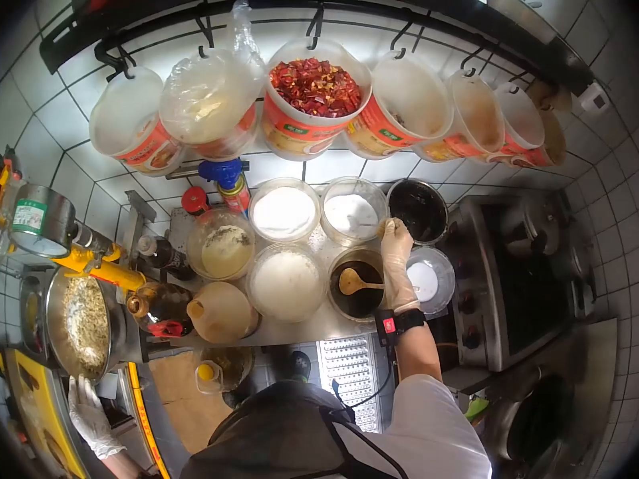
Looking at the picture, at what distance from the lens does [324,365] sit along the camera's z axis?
124.1cm

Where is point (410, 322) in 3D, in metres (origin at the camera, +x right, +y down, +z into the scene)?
(0.166, 0.152, 0.410)

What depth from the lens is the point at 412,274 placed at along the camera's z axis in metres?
0.651

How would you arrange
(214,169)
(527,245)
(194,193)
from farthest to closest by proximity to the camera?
(527,245), (194,193), (214,169)

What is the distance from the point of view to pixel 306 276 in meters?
0.593

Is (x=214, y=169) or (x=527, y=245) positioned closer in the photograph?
(x=214, y=169)

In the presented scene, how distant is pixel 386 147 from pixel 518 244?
2.214 ft

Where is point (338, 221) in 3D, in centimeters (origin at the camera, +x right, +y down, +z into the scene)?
(5.2, -4.8, 66.2)

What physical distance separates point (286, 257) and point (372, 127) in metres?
0.387

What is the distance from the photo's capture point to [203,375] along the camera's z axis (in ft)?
2.439

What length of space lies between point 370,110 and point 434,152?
0.166 metres

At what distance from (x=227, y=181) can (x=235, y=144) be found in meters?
0.210

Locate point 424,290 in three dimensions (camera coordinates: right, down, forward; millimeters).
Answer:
(300, 147, 647)

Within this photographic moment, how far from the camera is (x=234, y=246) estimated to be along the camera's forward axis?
63.2cm

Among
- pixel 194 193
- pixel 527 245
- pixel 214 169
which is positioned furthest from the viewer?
pixel 527 245

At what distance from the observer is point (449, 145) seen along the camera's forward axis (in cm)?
31.5

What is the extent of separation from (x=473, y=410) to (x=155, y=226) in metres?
1.248

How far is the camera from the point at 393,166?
62.1 centimetres

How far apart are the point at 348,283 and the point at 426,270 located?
23.4 centimetres

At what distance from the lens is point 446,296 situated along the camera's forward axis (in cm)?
61.2

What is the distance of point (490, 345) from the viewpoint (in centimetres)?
66.9

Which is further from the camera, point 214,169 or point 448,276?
point 448,276
